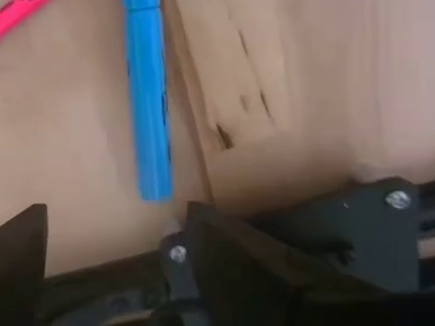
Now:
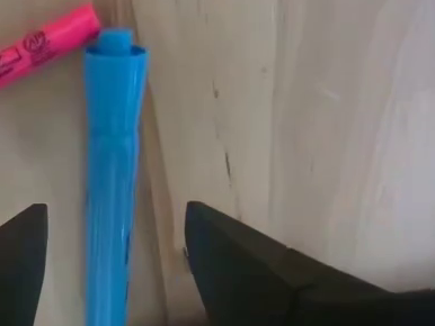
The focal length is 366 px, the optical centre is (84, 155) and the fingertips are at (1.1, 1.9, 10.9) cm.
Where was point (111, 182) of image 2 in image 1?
[144, 49]
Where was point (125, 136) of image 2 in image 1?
[150, 10]
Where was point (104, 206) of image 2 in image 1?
[140, 69]
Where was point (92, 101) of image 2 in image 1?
out of view
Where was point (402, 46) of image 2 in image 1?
out of view
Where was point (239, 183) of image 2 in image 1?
[255, 58]
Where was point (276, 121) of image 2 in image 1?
out of view
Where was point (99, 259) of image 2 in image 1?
[142, 118]
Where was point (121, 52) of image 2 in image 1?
out of view
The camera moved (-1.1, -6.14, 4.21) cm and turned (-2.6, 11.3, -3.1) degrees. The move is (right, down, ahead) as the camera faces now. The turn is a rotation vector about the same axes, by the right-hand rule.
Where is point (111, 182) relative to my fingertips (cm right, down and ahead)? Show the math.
In image 1: (144, 49)
Lens distortion: small
With the camera's turn undone = (144, 49) rotated by (2.6, -11.3, 3.1) degrees = (78, 34)
Shift in y = 34 - 182 = -148 px
Pixels from centre = 34 - 155 = -121 px
Depth = (focal length * move down - pixels from centre * move ahead) / shift = (366 * (-6.14) - (-121) * 4.21) / (-148) = (-2247.24 - (-509.41)) / (-148) = -1737.83 / (-148) = 11.7 cm
Right of the camera = (x - centre x) * depth / focal length = (111 - 84) * 11.7 / 366 = 0.9 cm
Down from the camera = (y - centre y) * depth / focal length = (182 - 155) * 11.7 / 366 = 0.9 cm
Offset = (right, down, depth) - fingertips = (0.9, 0.9, 11.7) - (1.1, 1.9, 10.9) = (-0.2, -1.0, 0.8) cm
Between the fingers? maybe
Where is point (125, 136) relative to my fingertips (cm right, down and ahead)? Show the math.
In image 1: (150, 10)
Lens distortion: small
With the camera's turn undone = (150, 10) rotated by (2.6, -11.3, 3.1) degrees = (86, -5)
Shift in y = -5 - 136 = -141 px
Pixels from centre = -5 - 155 = -160 px
Depth = (focal length * move down - pixels from centre * move ahead) / shift = (366 * (-6.14) - (-160) * 4.21) / (-141) = (-2247.24 - (-673.6)) / (-141) = -1573.64 / (-141) = 11.2 cm
Right of the camera = (x - centre x) * depth / focal length = (125 - 84) * 11.2 / 366 = 1.3 cm
Down from the camera = (y - centre y) * depth / focal length = (136 - 155) * 11.2 / 366 = -0.6 cm
Offset = (right, down, depth) - fingertips = (1.3, -0.6, 11.2) - (1.1, 1.9, 10.9) = (0.2, -2.5, 0.3) cm
Between the fingers? no
